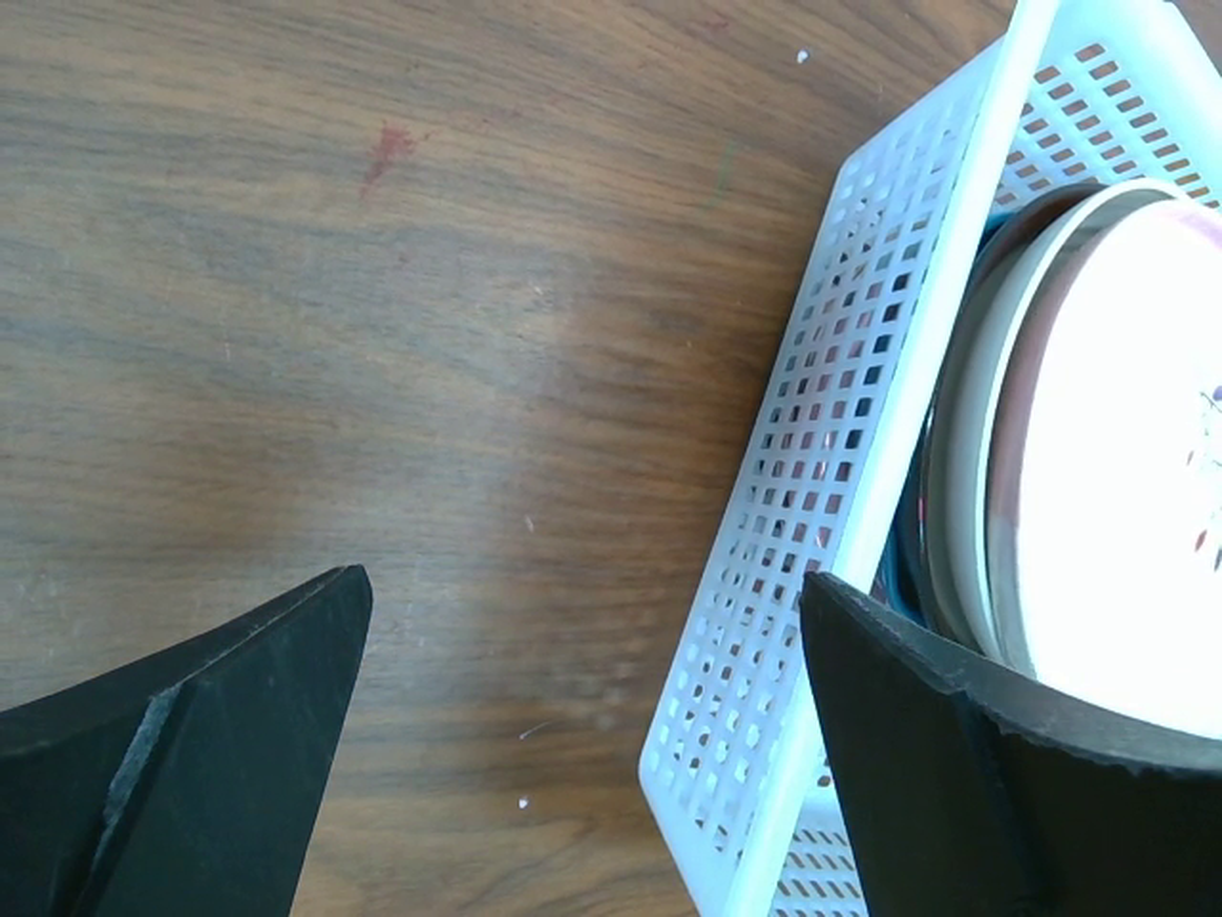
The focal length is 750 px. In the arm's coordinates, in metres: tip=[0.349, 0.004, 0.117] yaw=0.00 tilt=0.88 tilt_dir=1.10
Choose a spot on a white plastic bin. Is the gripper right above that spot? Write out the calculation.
White plastic bin: pixel (1100, 90)
Going straight down, the gripper lands at: (433, 515)
Offset right in the image ~ 0.216 m
Offset up in the image ~ 0.149 m
Image right, in the arm's axes = (cos(yaw), sin(yaw)) = (cos(0.00), sin(0.00)) = (1.000, 0.000)
Image up, in the arm's axes = (-sin(yaw), cos(yaw)) = (0.000, 1.000)
Move = offset right * image right + offset up * image up = 0.216 * (1.000, 0.000) + 0.149 * (0.000, 1.000) = (0.216, 0.149) m
Target = tip + move = (0.349, 0.004) + (0.216, 0.149) = (0.565, 0.153) m
Length of the move = sqrt(0.216**2 + 0.149**2) = 0.262 m
Lined up (within 0.02 m)? 0.262 >= 0.02, so no
